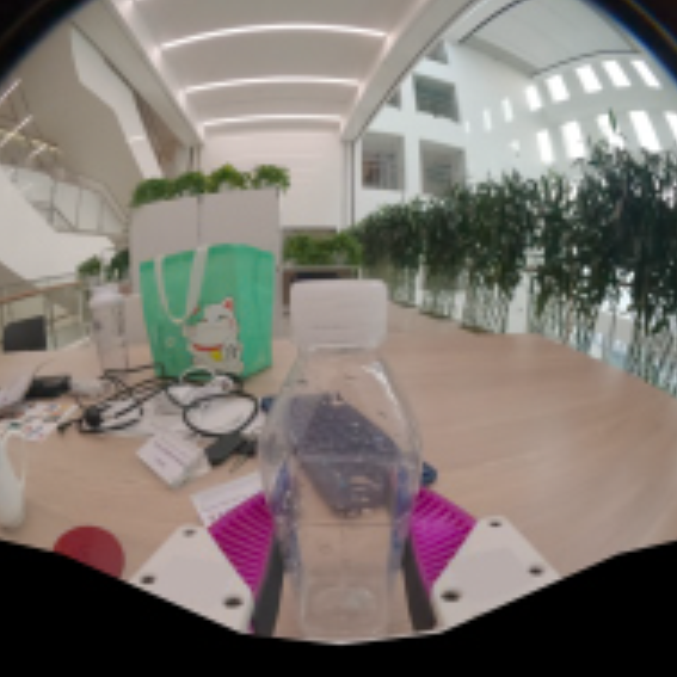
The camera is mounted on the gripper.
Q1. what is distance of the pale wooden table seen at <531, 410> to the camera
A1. 0.5m

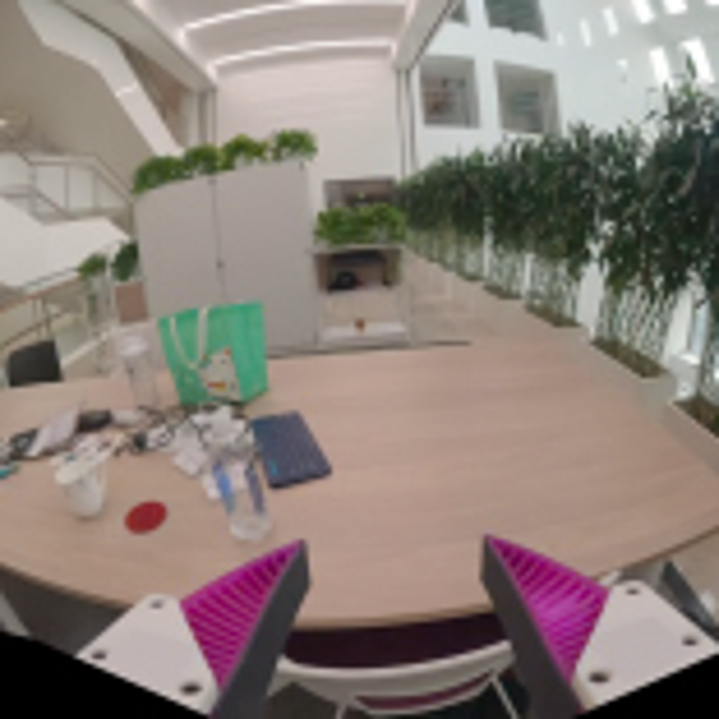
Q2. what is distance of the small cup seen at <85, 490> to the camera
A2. 0.6m

